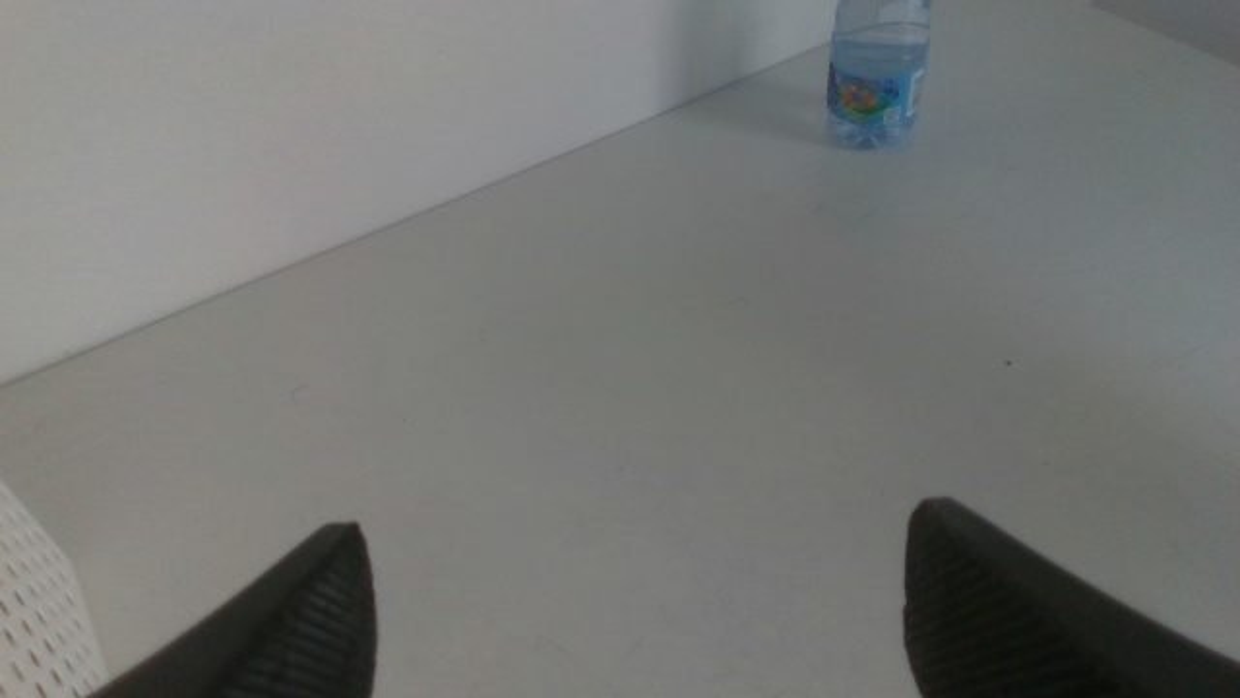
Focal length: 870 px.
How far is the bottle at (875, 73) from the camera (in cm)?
59.5
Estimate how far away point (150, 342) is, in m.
0.592
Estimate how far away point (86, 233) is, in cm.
53.8
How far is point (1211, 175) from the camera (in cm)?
58.1
